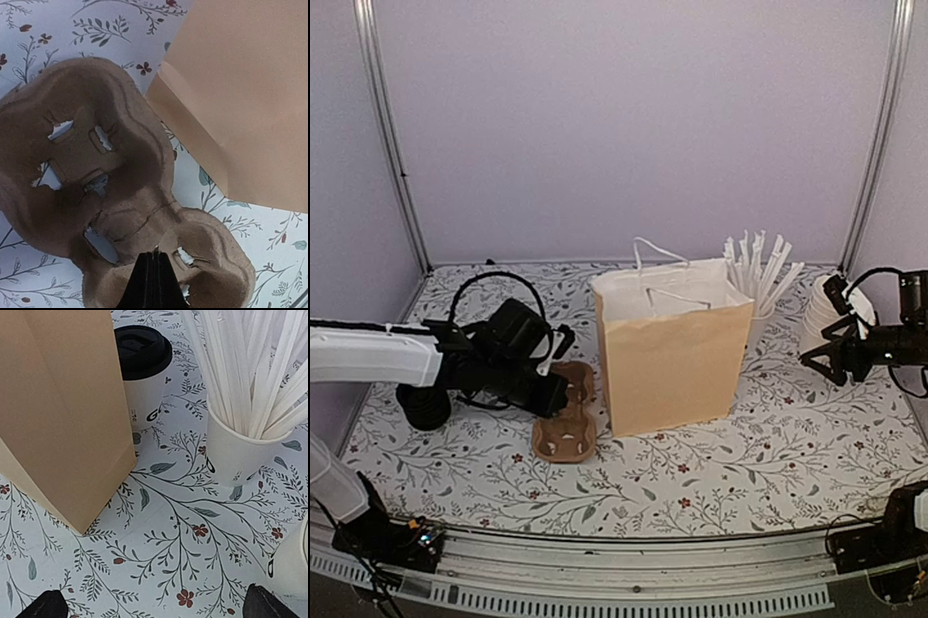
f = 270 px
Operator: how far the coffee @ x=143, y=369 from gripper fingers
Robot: 225 mm
